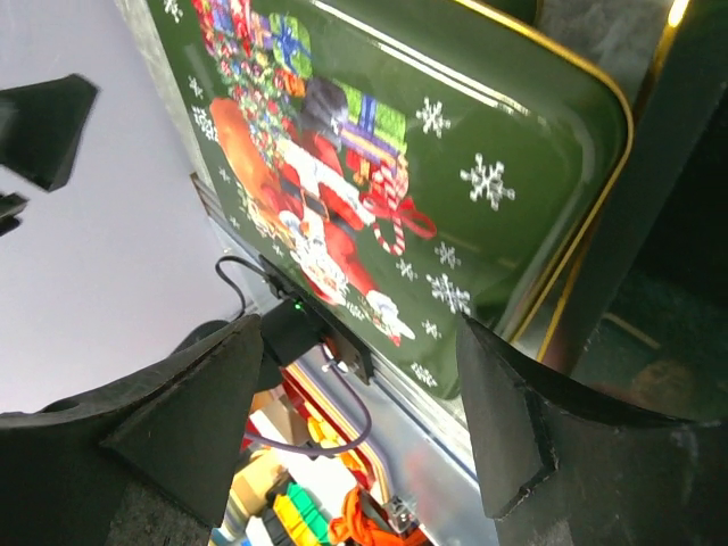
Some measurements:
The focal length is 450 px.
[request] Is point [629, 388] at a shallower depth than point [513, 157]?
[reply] no
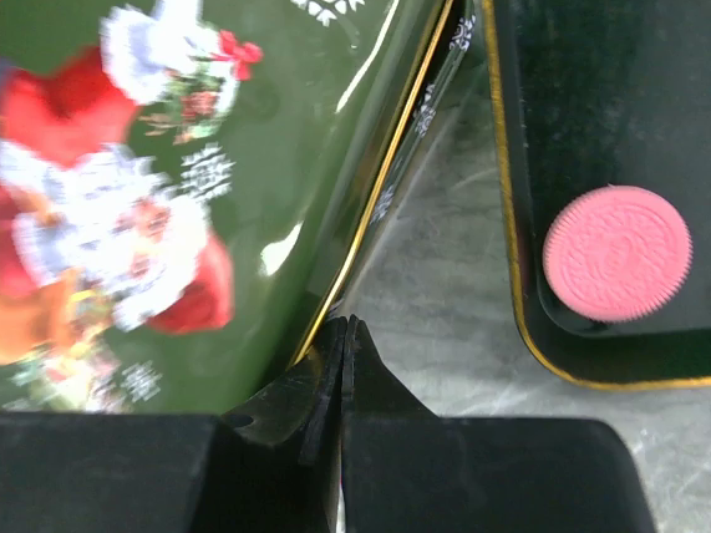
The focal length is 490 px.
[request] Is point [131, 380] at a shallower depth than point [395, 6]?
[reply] no
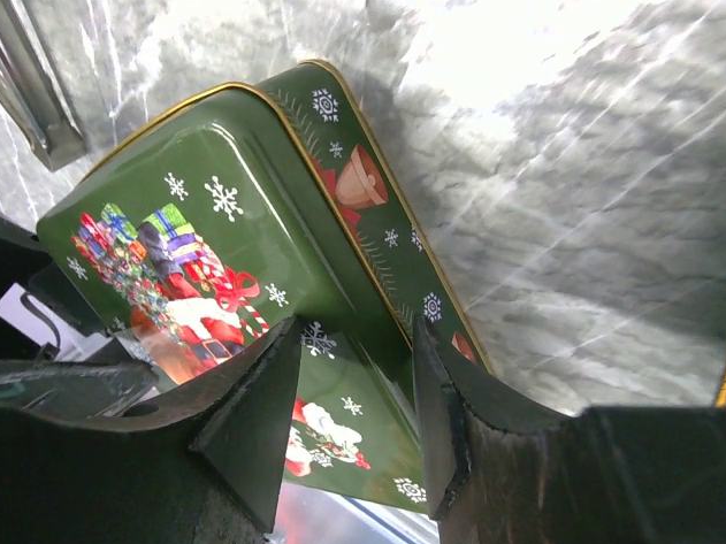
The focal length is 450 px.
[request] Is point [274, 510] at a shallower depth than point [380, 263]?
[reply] yes
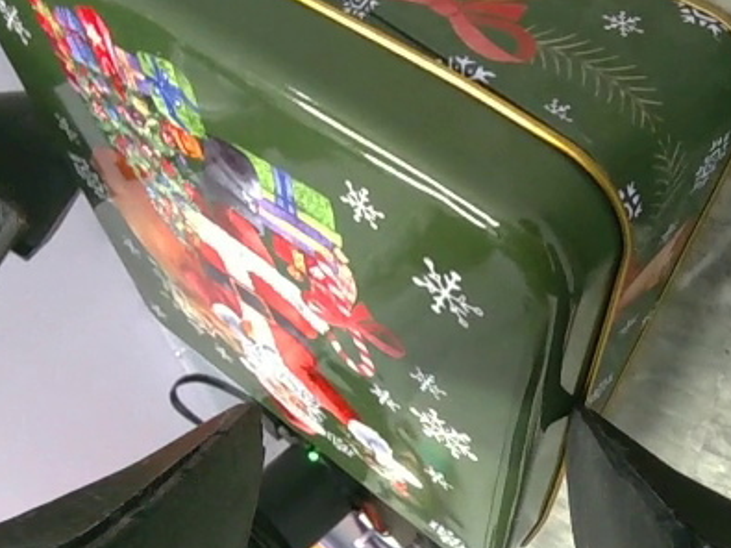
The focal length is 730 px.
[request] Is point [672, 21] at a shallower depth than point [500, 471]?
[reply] yes
